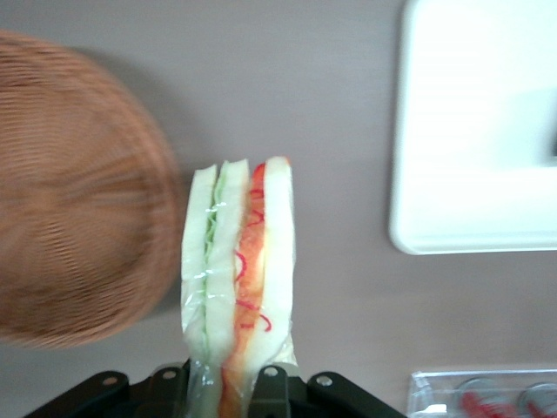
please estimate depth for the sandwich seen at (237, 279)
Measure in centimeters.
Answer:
About 13.5 cm.
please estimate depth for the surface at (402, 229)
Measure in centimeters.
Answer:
About 36.8 cm.
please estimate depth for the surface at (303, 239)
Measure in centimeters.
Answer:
About 37.3 cm.
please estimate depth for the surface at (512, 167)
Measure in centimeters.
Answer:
About 35.1 cm.
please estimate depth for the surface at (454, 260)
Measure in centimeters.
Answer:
About 38.1 cm.
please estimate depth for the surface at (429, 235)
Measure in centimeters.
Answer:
About 37.0 cm.
